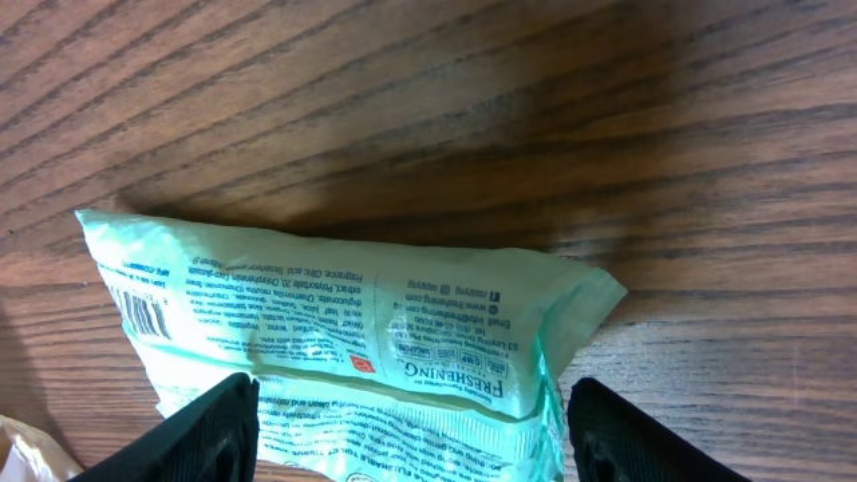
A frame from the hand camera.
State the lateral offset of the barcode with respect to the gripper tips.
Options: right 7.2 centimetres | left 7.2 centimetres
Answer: left 7.2 centimetres
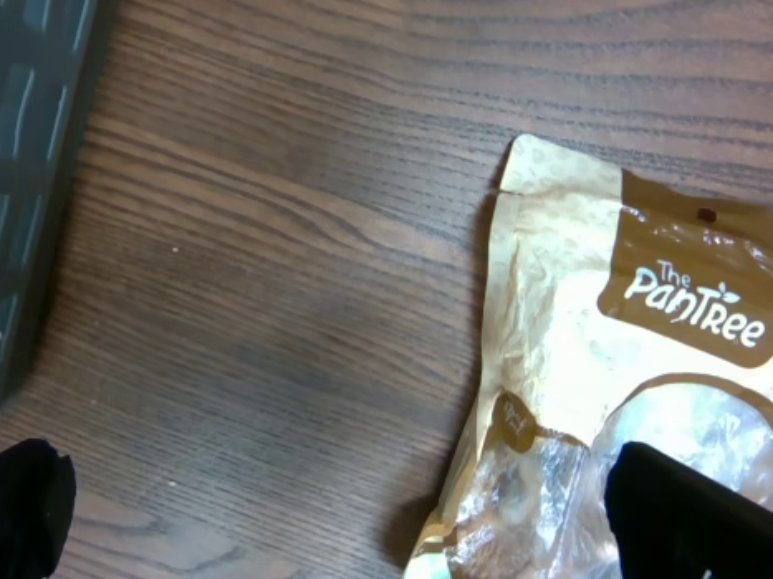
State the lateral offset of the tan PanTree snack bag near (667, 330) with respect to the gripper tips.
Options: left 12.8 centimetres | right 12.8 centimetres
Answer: right 12.8 centimetres
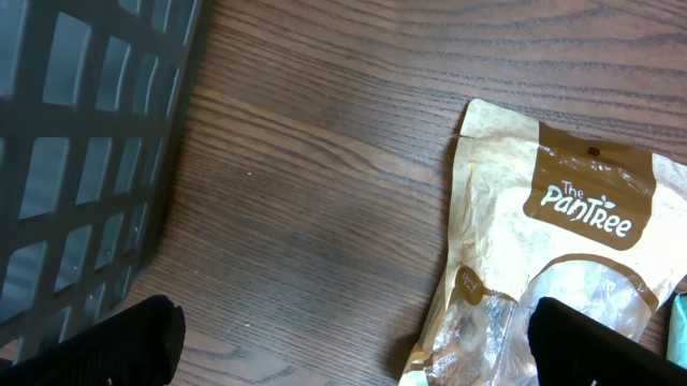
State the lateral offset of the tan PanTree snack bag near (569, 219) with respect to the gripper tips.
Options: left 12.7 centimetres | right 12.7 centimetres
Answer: right 12.7 centimetres
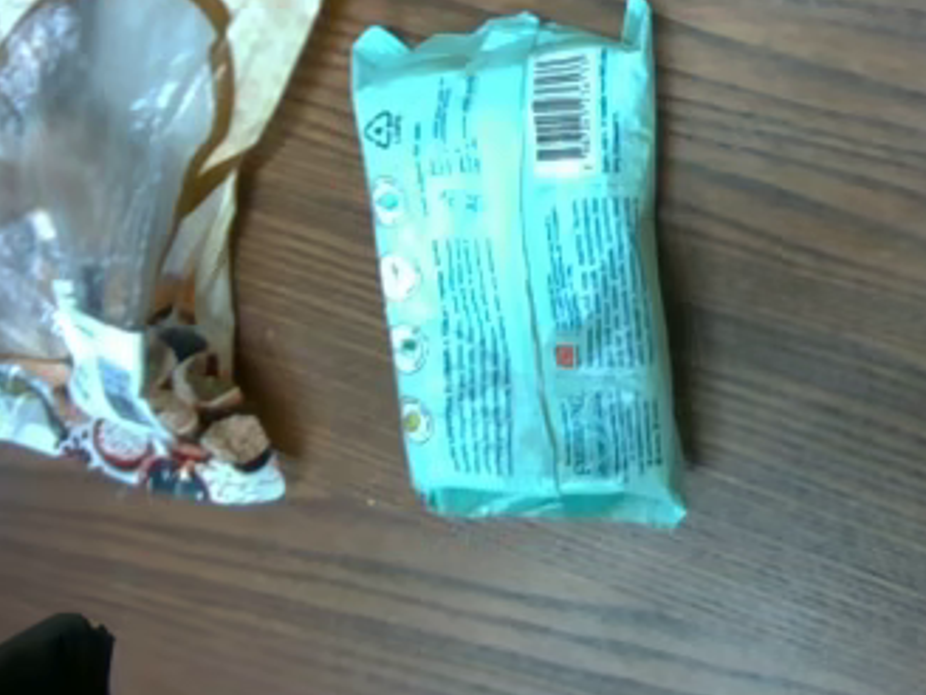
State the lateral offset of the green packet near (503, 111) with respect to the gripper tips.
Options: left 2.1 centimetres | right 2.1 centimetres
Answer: left 2.1 centimetres
